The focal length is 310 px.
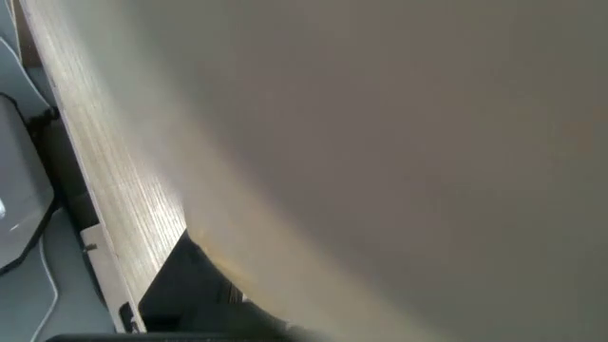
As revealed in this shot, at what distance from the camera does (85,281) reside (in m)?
0.887

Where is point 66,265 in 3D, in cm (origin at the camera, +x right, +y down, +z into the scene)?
(-66.6, 27.3, 86.6)

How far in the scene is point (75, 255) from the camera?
88.3 centimetres

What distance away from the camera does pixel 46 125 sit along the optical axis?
891 mm

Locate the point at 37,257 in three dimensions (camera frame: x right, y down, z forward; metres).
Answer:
(-0.726, 0.243, 0.839)

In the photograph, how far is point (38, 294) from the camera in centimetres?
82.9

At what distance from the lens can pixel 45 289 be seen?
838 mm

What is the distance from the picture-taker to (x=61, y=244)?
86.4 centimetres

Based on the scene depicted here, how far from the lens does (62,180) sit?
893mm

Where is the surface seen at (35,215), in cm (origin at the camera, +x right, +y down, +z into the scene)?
(-73.1, 12.6, 83.9)

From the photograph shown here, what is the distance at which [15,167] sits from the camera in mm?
830

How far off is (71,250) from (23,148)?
0.311 metres

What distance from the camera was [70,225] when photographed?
0.886 m
